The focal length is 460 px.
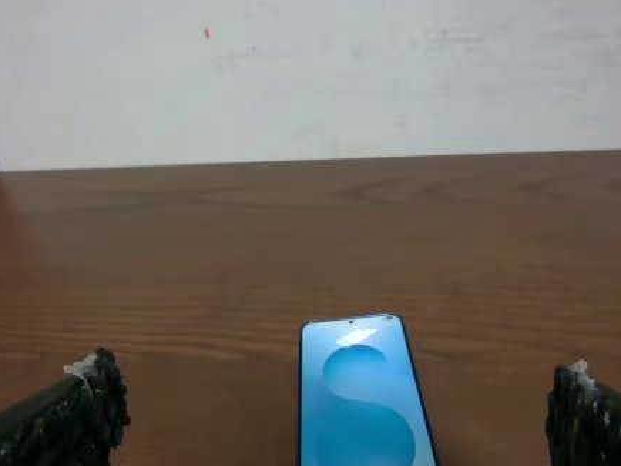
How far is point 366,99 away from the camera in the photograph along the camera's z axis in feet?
1.855

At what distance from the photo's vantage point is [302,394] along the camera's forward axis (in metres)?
0.280

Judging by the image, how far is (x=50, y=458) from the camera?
0.082m

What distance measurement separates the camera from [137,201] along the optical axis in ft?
1.823

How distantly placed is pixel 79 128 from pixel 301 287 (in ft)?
1.401

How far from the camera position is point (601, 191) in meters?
0.474

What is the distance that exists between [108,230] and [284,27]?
0.977ft

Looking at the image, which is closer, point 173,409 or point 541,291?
point 173,409

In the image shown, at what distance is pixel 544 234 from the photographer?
1.367ft

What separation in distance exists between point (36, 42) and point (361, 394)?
1.885 ft

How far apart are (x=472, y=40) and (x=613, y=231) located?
26.2 cm

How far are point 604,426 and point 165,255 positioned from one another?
418 millimetres

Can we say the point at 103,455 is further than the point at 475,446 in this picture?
No

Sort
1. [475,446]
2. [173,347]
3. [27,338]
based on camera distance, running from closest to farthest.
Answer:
1. [475,446]
2. [173,347]
3. [27,338]

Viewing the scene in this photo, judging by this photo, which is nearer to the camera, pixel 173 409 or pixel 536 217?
pixel 173 409

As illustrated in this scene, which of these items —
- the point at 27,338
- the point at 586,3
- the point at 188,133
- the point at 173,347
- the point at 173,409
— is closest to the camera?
the point at 173,409

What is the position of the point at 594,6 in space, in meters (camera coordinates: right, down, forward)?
(0.311, -0.248, 0.483)

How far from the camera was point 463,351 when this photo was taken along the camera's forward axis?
30.9cm

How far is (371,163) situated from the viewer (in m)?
0.592

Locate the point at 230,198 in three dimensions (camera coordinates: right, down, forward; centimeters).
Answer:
(-9.2, -3.9, 54.0)

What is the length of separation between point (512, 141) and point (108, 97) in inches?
20.31

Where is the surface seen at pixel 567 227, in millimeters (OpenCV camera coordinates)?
(244, -5, 422)

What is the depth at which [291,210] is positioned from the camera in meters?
0.502
